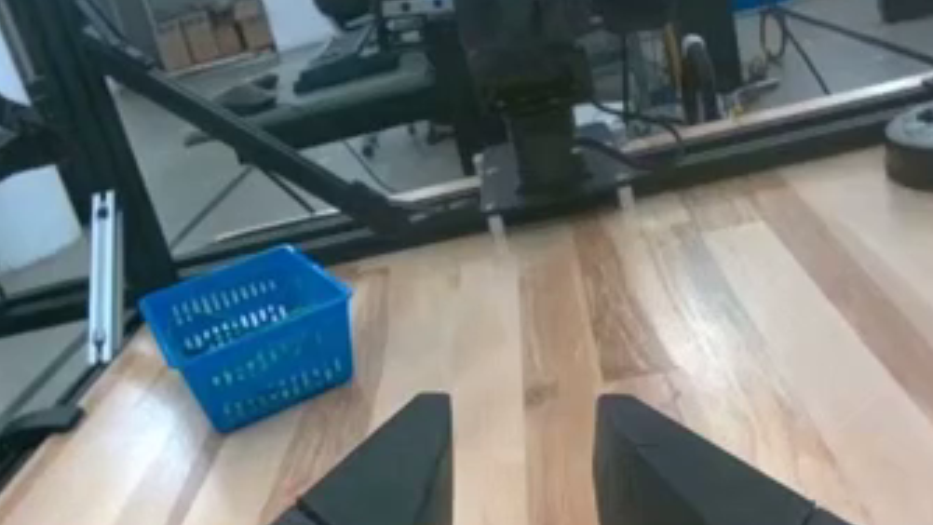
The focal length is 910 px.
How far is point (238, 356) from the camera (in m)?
0.523
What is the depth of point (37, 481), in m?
0.541
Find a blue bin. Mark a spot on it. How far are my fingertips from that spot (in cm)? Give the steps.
Where the fingertips would meet: at (525, 424), depth ≈ 10.9 cm
Blue bin: at (258, 364), depth ≈ 53.0 cm
Forward = object depth − fingertip depth = 53.0 − 10.9 = 42.1 cm
Right of the fingertips ≈ -11.5 cm
Down from the fingertips ≈ 3.7 cm
Distance = √(forward² + right² + down²) = √(42.1² + (-11.5)² + 3.7²) = 43.8 cm
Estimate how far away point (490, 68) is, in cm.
70.0
